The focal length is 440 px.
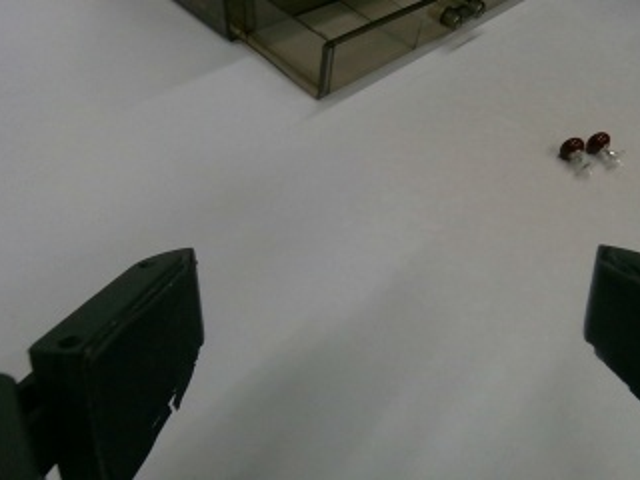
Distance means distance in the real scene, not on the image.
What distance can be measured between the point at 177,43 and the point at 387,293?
183 mm

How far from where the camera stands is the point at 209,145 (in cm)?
19.6

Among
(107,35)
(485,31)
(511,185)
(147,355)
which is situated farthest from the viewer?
(485,31)

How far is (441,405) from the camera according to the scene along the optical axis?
134 mm

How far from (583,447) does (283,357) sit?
98 mm

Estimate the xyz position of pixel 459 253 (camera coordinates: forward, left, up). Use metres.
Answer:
(0.170, -0.056, -0.005)

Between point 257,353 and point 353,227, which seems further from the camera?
point 353,227

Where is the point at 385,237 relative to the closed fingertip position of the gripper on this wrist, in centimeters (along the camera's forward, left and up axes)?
(6.0, -0.9, 0.9)

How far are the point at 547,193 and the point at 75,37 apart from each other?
0.830 feet

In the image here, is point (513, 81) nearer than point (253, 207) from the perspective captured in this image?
No

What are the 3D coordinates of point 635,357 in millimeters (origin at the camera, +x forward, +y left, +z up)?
(75, -57, -21)

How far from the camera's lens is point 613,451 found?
128 mm

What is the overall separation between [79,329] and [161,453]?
76mm

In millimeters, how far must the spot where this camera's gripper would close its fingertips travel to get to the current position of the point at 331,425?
53

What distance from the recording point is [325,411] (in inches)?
5.19

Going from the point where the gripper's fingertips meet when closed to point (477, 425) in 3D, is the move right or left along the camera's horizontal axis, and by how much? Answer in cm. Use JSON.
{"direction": "right", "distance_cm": 3.2}

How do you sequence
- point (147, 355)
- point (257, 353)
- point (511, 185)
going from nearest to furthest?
point (147, 355) < point (257, 353) < point (511, 185)

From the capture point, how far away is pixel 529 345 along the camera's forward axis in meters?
0.148

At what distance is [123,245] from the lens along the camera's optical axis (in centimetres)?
16.3

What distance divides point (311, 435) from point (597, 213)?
157 millimetres

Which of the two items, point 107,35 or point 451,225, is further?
point 107,35

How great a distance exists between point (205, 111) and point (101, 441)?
17.4 cm

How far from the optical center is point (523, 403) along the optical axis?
136 millimetres

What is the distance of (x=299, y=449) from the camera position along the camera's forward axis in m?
0.125

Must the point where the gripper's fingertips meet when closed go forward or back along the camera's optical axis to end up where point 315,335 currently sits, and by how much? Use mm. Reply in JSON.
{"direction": "forward", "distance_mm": 34}

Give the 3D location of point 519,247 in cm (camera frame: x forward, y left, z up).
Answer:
(17.3, -8.2, -0.3)

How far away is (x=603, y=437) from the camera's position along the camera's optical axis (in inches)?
5.14
